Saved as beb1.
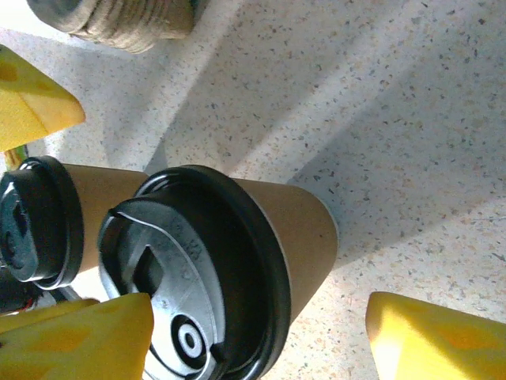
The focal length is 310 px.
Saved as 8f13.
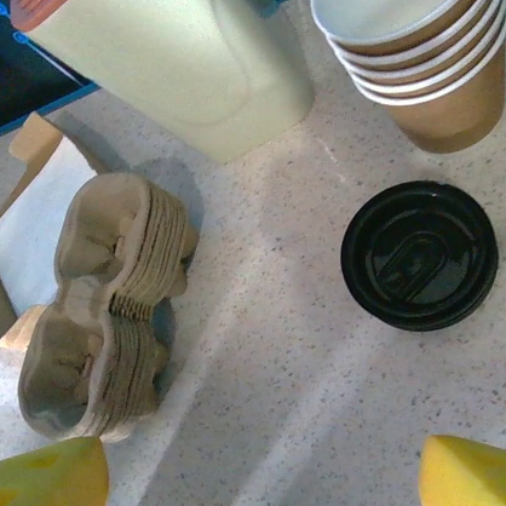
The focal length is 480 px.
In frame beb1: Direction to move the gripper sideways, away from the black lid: right.
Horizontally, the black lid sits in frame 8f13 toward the right.
